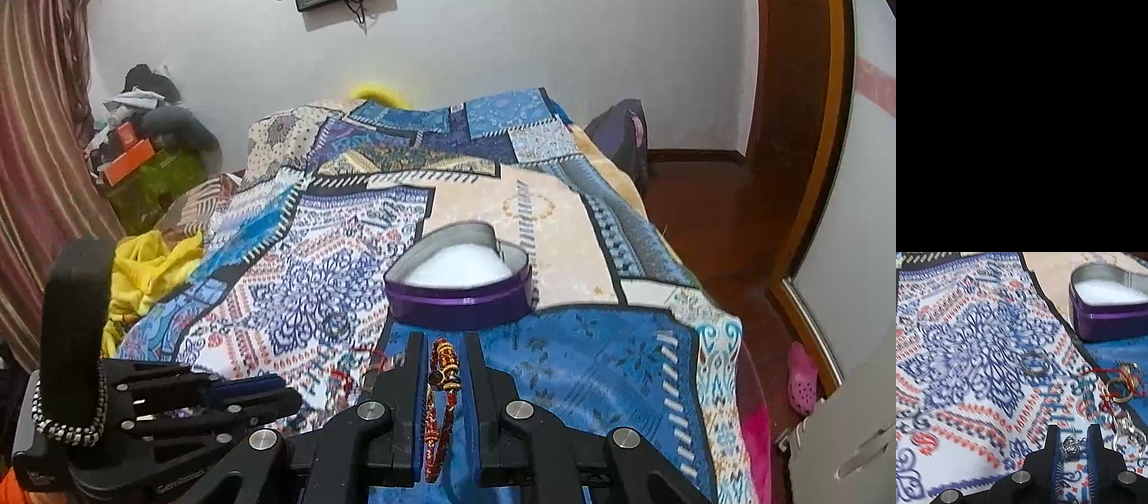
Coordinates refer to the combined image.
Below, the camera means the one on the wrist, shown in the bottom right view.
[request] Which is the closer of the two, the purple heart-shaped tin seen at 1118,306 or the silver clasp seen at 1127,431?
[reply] the silver clasp
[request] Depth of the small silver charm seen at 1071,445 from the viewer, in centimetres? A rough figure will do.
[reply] 13 centimetres
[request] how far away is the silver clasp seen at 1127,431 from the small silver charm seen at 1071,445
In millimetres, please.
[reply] 38 millimetres
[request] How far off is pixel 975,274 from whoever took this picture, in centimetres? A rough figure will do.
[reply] 25 centimetres
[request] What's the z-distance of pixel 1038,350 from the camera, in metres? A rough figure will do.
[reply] 0.19 metres
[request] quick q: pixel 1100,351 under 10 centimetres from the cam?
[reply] nope
